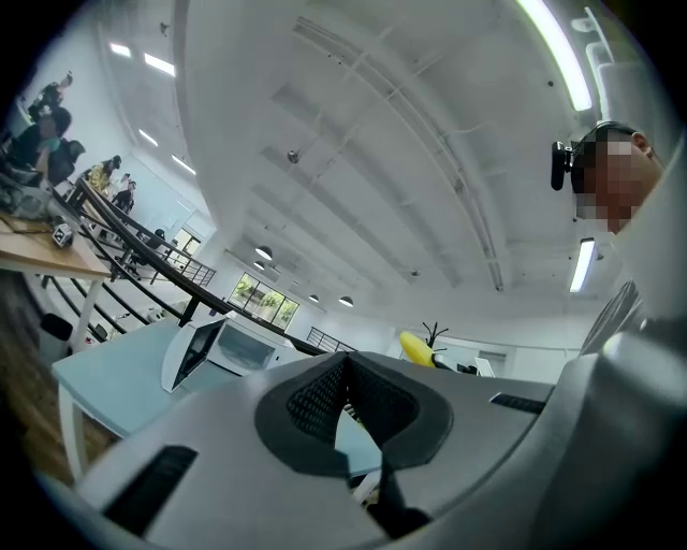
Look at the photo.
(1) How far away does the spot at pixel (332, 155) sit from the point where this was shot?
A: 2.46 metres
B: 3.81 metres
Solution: A
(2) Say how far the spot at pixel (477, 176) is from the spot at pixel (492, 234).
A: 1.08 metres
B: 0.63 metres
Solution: A
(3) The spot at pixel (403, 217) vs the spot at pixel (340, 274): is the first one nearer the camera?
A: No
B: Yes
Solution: B
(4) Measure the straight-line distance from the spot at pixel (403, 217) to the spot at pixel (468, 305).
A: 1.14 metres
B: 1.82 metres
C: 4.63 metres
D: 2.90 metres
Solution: D
